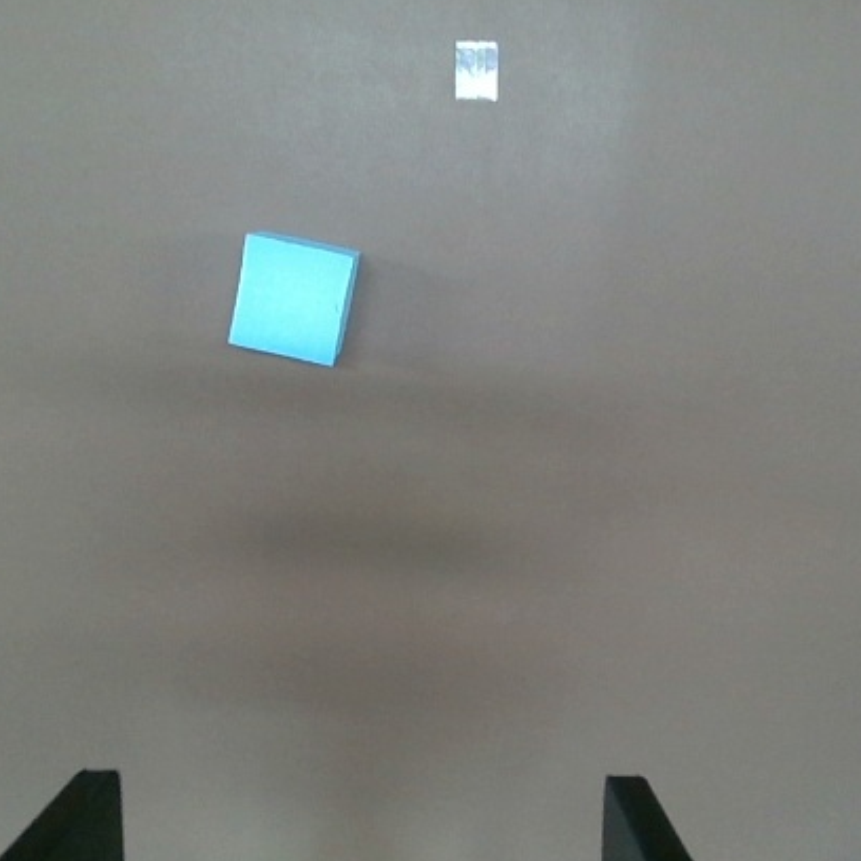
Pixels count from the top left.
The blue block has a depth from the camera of 45.1 cm.
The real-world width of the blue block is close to 6.2 cm.
